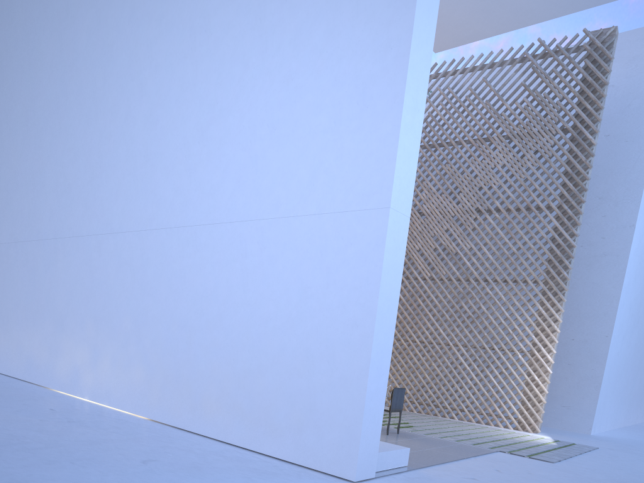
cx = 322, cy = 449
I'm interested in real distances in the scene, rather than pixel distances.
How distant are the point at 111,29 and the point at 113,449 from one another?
333 centimetres

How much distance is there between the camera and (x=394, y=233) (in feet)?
8.45

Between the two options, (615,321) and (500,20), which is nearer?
(500,20)

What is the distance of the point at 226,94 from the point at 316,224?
1155 mm

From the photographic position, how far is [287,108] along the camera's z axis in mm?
2864

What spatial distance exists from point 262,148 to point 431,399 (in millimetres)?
5348

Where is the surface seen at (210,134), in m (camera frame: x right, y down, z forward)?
(-0.70, -2.00, 3.27)

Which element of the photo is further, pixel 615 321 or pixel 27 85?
pixel 615 321

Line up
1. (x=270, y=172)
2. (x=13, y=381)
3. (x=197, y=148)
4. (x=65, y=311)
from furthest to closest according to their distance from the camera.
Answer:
(x=13, y=381) → (x=65, y=311) → (x=197, y=148) → (x=270, y=172)

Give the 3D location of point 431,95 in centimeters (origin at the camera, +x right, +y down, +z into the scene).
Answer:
(133, -429, 626)

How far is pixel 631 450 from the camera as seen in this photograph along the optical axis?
214 inches

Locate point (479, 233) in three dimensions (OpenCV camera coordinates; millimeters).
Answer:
(1845, -2536, 6060)

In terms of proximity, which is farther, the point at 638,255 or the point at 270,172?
the point at 638,255

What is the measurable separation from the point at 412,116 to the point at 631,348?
6.29m

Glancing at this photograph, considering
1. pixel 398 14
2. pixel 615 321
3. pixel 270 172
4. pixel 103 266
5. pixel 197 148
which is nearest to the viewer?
pixel 398 14

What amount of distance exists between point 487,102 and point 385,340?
485cm

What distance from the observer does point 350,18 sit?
256 centimetres

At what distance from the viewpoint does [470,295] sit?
735 cm

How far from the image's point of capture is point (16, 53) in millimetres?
4917

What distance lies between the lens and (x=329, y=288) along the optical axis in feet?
9.10

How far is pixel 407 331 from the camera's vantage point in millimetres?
6735

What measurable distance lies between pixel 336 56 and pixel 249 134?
67cm

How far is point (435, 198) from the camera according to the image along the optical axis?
6.30 metres
